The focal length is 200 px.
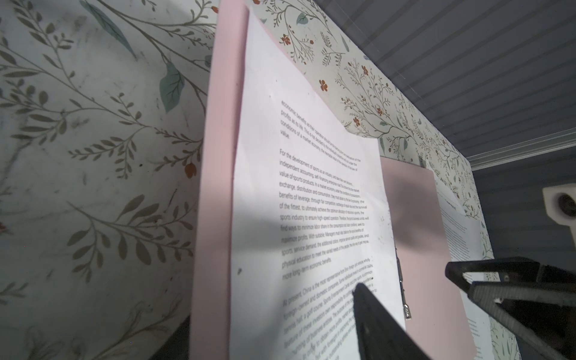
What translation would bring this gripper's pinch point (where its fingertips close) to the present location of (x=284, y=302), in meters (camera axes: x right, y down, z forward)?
(-0.001, 0.007, 0.008)

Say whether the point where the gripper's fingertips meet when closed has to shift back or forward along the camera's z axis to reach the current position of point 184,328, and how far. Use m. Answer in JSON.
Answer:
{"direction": "back", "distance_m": 0.025}

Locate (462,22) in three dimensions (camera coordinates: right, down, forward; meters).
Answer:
(0.317, -0.269, 0.368)

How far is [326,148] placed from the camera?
165 mm

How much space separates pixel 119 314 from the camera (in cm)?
10.8

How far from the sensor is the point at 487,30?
374 mm

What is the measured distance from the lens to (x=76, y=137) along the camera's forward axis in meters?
0.11

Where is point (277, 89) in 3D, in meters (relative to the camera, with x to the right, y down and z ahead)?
(-0.007, -0.051, 0.122)

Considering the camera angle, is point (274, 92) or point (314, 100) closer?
point (274, 92)

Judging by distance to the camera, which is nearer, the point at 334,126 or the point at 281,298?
the point at 281,298

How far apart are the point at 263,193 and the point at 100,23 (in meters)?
0.16

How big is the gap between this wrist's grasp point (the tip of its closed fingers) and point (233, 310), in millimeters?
27

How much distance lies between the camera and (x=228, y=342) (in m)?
0.07

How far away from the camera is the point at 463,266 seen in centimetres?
20.6

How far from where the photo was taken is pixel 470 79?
467mm

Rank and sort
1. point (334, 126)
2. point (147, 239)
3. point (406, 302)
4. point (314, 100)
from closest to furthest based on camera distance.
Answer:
point (147, 239), point (314, 100), point (334, 126), point (406, 302)

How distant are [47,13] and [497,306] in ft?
1.20

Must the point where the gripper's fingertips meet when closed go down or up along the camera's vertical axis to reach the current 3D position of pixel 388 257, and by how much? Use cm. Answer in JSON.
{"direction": "down", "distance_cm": 3.5}

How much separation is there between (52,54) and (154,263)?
0.420ft

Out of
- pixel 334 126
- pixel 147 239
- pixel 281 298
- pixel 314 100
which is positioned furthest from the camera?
pixel 334 126

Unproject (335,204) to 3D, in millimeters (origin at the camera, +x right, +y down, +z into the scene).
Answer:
(38, 18, 161)

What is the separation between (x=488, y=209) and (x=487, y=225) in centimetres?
5.0

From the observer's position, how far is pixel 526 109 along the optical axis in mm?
529

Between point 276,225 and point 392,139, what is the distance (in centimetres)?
33.9

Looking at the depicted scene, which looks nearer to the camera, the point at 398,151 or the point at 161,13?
the point at 161,13

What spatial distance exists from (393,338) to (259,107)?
10.2cm

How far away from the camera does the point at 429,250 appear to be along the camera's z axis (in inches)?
13.05
